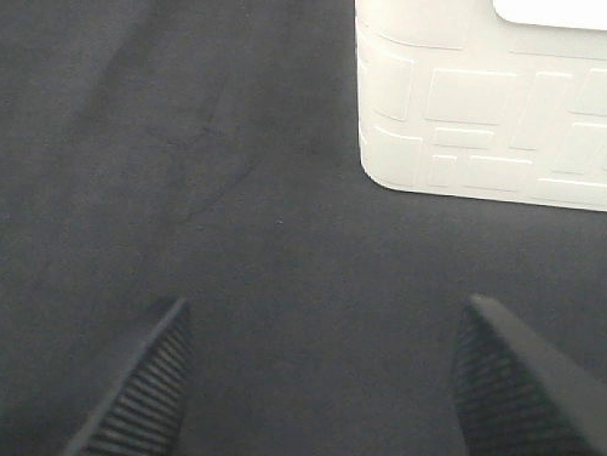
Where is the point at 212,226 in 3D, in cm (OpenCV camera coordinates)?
(-6.5, -0.2, 43.7)

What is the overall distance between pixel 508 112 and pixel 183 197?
23.7cm

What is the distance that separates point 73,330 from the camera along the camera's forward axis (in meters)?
0.394

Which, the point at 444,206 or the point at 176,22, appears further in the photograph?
the point at 176,22

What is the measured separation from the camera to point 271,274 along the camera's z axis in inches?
16.25

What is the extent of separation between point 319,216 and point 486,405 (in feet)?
1.126

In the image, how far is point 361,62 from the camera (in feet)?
1.174

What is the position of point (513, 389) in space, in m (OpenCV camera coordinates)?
(0.031, 0.023, 0.090)

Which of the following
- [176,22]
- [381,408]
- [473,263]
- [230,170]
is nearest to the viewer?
[381,408]

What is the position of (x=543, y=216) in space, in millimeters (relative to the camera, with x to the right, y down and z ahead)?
(173, -8, 434)

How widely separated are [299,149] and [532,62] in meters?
0.202

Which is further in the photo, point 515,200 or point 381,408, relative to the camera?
point 515,200

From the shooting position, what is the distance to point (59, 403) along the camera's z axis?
0.282 feet

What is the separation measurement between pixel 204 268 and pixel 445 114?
0.189 m

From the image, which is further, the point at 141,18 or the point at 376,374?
the point at 141,18

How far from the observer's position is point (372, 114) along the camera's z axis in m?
0.389

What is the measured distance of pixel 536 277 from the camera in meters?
0.406

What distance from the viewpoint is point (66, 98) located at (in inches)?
20.34

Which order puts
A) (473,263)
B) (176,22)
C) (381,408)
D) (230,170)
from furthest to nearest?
(176,22) → (230,170) → (473,263) → (381,408)

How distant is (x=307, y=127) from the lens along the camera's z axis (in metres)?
0.491

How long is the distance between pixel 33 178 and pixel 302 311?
0.233m

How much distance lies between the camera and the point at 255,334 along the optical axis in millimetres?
389

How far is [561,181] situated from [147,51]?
0.373m
